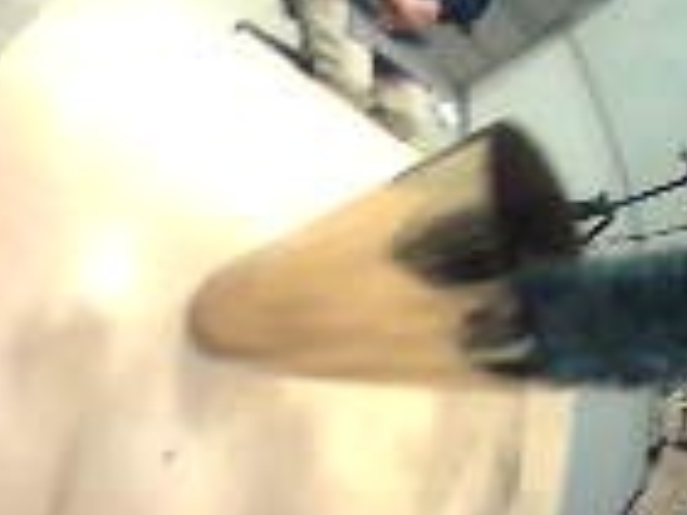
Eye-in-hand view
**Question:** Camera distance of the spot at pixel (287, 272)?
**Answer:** 0.191 metres

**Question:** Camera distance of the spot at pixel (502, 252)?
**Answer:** 0.110 metres

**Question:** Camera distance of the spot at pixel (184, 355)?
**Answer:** 0.288 metres

